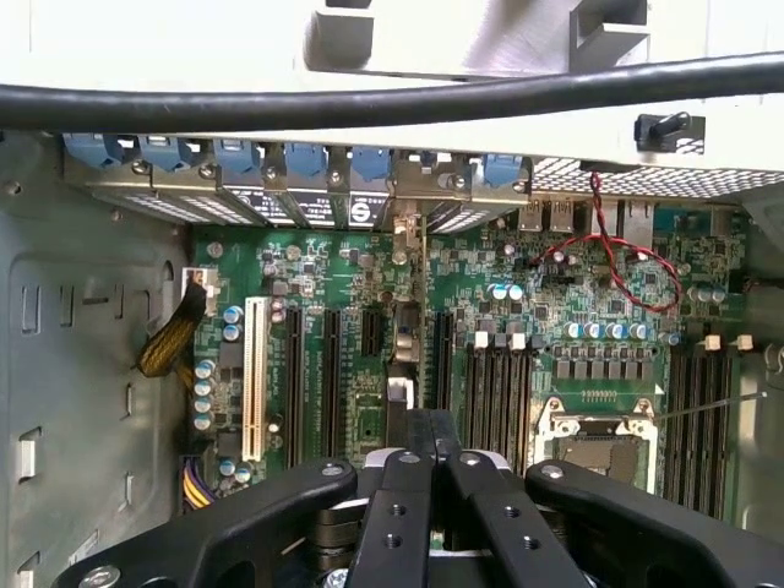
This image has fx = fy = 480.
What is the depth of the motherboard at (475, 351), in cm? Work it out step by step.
Physical span: about 30.0 cm
Edge pixels: (193, 354), (725, 349)
Span in pixels = sqrt((725 - 193)^2 + (354 - 349)^2) = 532 px
Distance = focal length * physical span / span in pixels = 480 * 30.0 / 532 = 27.1 cm
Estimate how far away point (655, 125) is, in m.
0.122
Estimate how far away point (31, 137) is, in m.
0.132
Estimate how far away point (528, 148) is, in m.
0.118
